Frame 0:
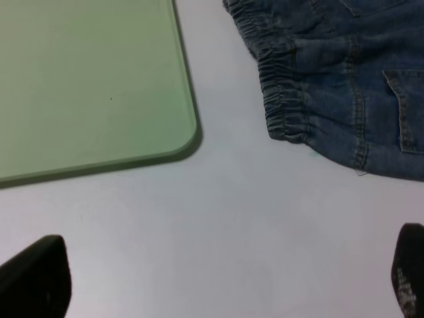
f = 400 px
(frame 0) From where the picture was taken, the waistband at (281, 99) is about 38 centimeters away.
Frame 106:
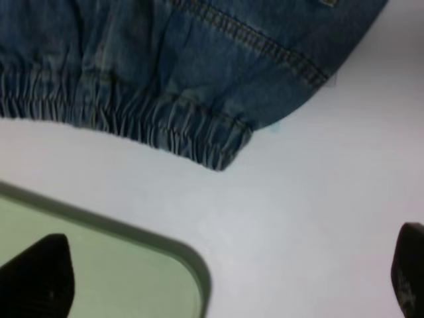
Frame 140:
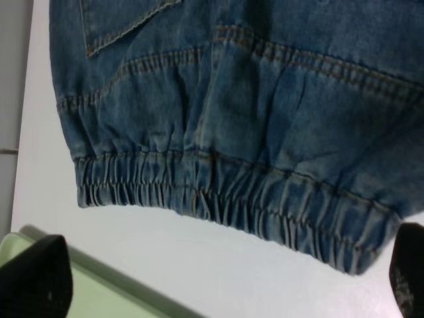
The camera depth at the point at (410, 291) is 11 centimeters.
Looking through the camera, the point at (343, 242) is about 24 centimeters away.
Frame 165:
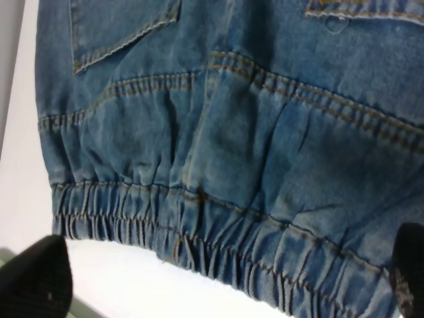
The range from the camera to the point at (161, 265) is 33 centimeters.
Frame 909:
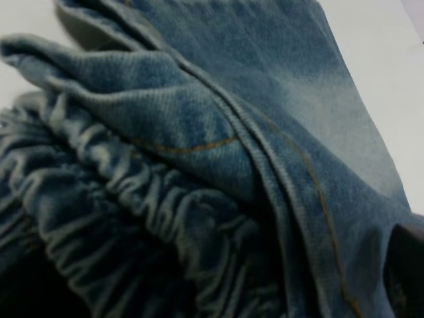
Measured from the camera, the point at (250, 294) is 9 centimeters away.
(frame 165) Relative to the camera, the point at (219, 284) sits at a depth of 28 centimeters.
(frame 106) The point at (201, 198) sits 34 centimeters from the camera.
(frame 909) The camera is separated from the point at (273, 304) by 8 centimeters.
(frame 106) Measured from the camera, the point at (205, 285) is 34 centimeters away.
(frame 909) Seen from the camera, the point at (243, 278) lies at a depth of 9 centimeters.
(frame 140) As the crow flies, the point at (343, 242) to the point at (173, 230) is 17 centimeters.
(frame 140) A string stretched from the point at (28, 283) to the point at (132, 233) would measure 30 centimeters.
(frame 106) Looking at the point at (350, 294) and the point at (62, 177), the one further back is the point at (62, 177).
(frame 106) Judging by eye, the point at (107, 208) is 37 centimeters from the camera.
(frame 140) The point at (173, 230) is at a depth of 36 centimeters.
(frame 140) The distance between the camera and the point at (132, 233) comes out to 40 centimeters.
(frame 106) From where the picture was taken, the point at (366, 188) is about 28 centimeters away.
